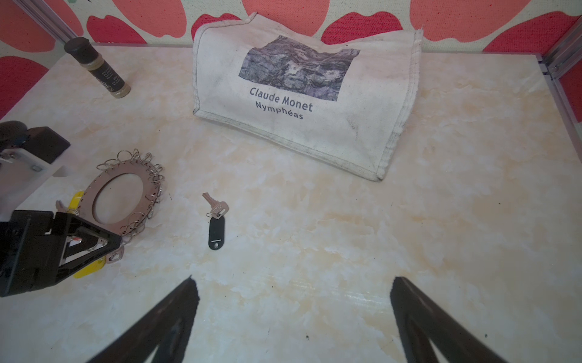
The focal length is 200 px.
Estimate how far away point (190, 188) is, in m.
0.338
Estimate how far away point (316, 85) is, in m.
0.294
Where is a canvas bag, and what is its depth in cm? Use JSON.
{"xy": [316, 96], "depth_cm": 29.0}
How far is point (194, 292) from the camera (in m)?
0.093
